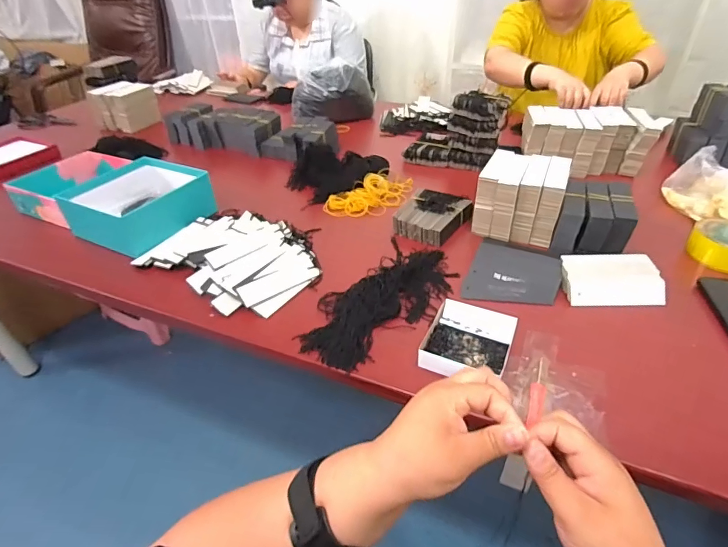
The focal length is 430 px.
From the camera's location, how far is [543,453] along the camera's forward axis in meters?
0.312

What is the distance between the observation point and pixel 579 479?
0.304 meters

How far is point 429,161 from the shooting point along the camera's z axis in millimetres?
991

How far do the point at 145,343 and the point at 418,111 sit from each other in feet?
3.946

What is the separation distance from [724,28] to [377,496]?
1993mm

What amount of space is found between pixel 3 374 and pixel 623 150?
1.845 m

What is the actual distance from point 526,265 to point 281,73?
147.4cm

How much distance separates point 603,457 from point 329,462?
0.204m

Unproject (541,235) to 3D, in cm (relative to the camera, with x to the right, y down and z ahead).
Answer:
(29.6, -6.4, 71.3)

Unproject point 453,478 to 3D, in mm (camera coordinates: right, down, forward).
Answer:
(64, 146, 306)

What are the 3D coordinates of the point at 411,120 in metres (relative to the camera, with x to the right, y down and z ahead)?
(0.133, -0.431, 1.201)

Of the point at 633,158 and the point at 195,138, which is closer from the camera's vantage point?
the point at 633,158

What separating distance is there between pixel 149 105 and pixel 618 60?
4.698 ft

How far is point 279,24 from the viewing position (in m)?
1.729

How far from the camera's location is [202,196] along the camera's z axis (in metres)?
0.819

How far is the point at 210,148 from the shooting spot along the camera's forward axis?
114.1 centimetres

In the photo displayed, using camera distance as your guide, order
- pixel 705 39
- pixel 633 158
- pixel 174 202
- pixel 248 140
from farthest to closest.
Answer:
pixel 705 39, pixel 248 140, pixel 633 158, pixel 174 202

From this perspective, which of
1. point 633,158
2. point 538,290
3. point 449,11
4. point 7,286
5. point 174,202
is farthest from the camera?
point 449,11

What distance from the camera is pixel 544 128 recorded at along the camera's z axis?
90.0cm

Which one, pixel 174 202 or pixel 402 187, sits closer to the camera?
pixel 174 202

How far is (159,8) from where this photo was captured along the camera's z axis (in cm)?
216.7

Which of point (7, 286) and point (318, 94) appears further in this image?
point (7, 286)

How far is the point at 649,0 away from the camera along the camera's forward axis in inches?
60.23
